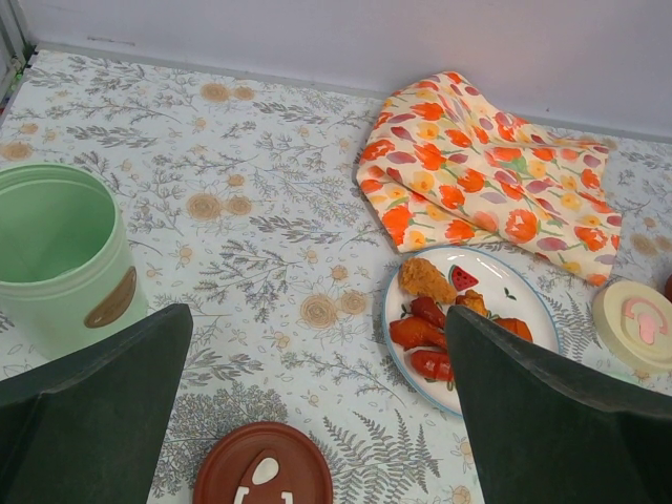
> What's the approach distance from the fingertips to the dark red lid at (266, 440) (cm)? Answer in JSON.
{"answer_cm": 5}
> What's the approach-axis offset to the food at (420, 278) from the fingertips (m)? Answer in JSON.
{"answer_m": 0.21}
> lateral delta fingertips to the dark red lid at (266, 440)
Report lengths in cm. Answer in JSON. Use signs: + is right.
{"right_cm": -5}
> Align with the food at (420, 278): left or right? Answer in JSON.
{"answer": "right"}
